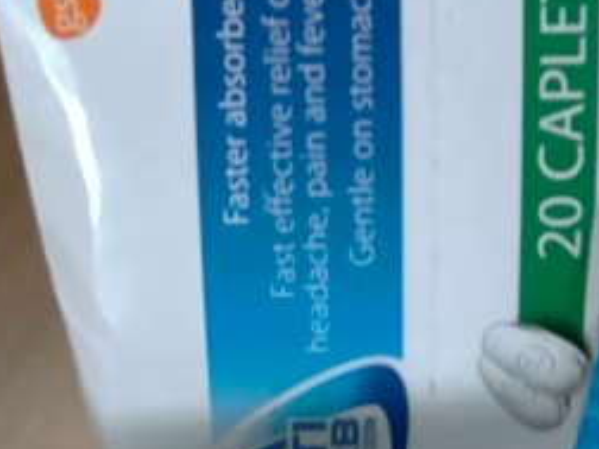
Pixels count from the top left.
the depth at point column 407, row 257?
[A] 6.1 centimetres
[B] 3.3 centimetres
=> [A]
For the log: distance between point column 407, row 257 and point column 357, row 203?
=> 0.6 centimetres.
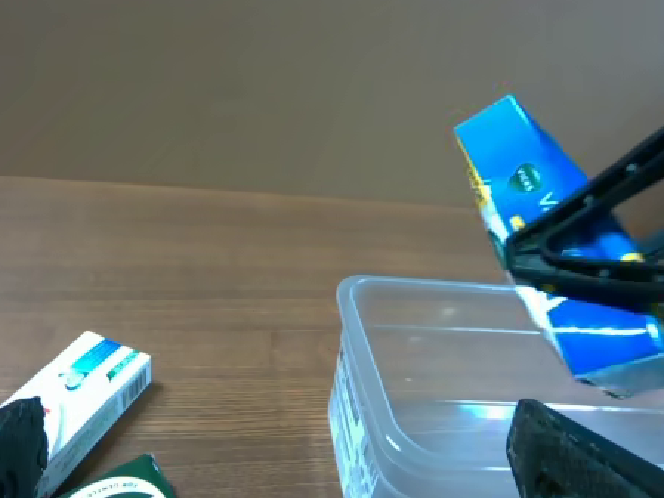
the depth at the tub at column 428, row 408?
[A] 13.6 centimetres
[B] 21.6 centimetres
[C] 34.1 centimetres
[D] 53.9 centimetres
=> [C]
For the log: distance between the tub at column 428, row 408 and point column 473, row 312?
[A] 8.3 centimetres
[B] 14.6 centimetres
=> [A]
